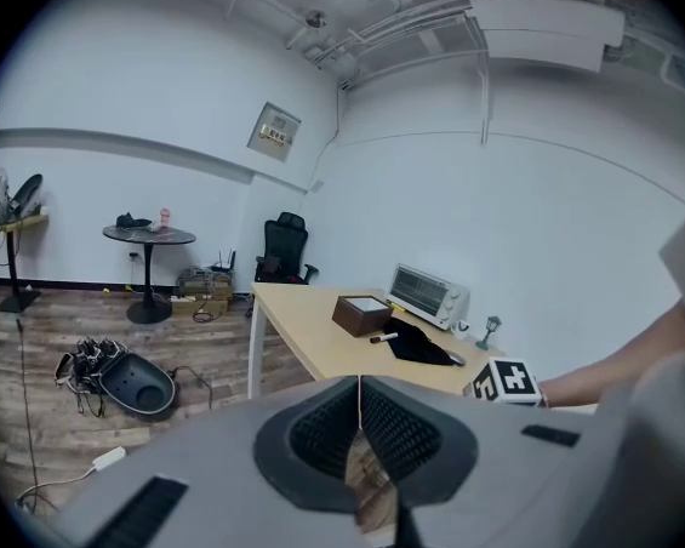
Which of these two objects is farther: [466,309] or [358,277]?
[358,277]

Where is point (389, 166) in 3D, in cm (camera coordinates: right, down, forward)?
(40.9, -96.4, 147.3)

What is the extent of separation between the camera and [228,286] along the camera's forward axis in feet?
5.881

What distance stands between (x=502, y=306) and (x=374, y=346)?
0.881 m

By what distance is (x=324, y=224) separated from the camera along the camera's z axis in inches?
80.27

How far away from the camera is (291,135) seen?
1.787 metres

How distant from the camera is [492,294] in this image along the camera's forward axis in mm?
884

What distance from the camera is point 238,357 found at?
1.219 metres

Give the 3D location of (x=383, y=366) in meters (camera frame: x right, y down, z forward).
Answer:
(0.112, 0.256, 0.459)

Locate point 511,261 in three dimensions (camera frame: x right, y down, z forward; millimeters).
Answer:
(976, -86, 820)

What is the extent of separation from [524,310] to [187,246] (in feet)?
9.206

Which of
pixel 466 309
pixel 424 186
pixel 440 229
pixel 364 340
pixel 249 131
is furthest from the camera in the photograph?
pixel 249 131

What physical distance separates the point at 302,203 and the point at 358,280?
4.189 ft

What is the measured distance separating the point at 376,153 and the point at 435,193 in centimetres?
80.2

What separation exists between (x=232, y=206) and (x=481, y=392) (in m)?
2.273

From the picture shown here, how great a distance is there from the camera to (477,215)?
97.4 centimetres

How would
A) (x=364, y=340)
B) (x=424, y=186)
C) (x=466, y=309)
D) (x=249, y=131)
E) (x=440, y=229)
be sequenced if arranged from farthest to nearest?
(x=249, y=131) → (x=424, y=186) → (x=440, y=229) → (x=466, y=309) → (x=364, y=340)

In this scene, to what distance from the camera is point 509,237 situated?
0.829 m

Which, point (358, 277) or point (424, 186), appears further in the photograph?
point (358, 277)

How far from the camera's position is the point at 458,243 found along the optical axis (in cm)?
105.3

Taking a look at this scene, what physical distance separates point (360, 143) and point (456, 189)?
1.225 meters

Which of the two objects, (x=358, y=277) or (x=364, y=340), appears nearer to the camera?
(x=364, y=340)

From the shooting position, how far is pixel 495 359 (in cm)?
17.6
